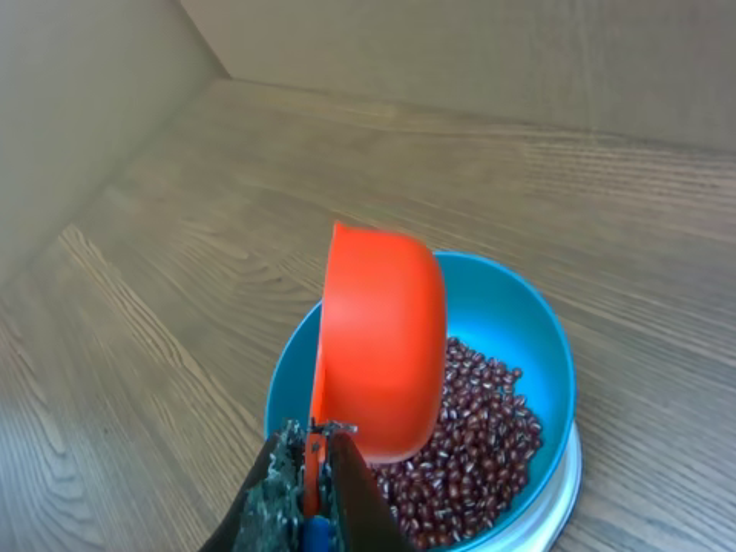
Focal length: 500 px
Query: Which object has the greater depth, the scoop located at (x=377, y=345) or the beans located at (x=474, y=430)? Answer in a sentence.
Result: Of the scoop located at (x=377, y=345) and the beans located at (x=474, y=430), the camera is farther from the beans.
Query: What's the z-distance of point (x=68, y=529) from the camera? No need to be exact. Tell me briefly.
Result: Point (x=68, y=529) has a depth from the camera of 431mm.
Query: camera to point (x=598, y=488) distance pls
No need to be exact. Answer in a sentence.
Result: Seen from the camera, point (x=598, y=488) lies at a depth of 290mm.
Query: Let me check the distance from the beans located at (x=474, y=430) to the scoop located at (x=377, y=345). No need to be exact. Answer in a sentence.
Result: The distance of the beans located at (x=474, y=430) from the scoop located at (x=377, y=345) is about 187mm.
Query: Estimate the distance from the camera to point (x=256, y=437). No need to be exact. Tell me briefly.
Result: From the viewpoint of this photo, point (x=256, y=437) is 404mm away.
Query: Estimate the true distance between point (x=8, y=511) and point (x=256, y=437). No need to be exact. Tell me briefly.
Result: distance from point (x=8, y=511) to point (x=256, y=437) is roughly 308mm
Query: Figure out whether point (x=292, y=485) or point (x=8, y=511) is nearer the camera. Answer in a sentence.
Result: Between point (x=292, y=485) and point (x=8, y=511), the nearer to the camera turns out to be point (x=292, y=485).
Query: I'd like the distance from the camera to point (x=601, y=331). No need to be exact. Answer in a sentence.
Result: Seen from the camera, point (x=601, y=331) lies at a depth of 342mm.
